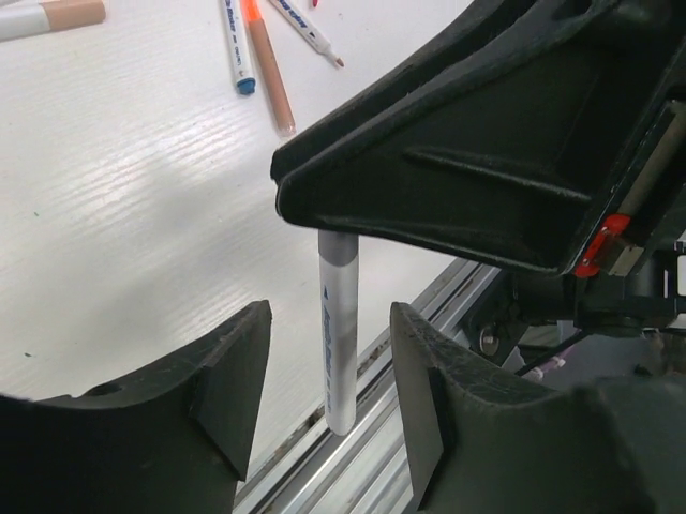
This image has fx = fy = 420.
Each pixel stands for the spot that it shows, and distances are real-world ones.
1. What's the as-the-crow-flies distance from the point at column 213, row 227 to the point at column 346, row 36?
Roughly 202 millimeters.
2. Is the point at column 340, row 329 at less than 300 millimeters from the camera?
yes
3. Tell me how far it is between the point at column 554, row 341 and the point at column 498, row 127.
They're about 442 millimeters apart.
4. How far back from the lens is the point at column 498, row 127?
Roughly 104 millimeters.
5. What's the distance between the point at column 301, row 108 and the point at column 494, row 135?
It comes to 237 millimeters.
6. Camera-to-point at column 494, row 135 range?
The point at column 494, row 135 sits about 105 millimeters away.
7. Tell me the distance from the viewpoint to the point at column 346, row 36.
347 millimeters from the camera.
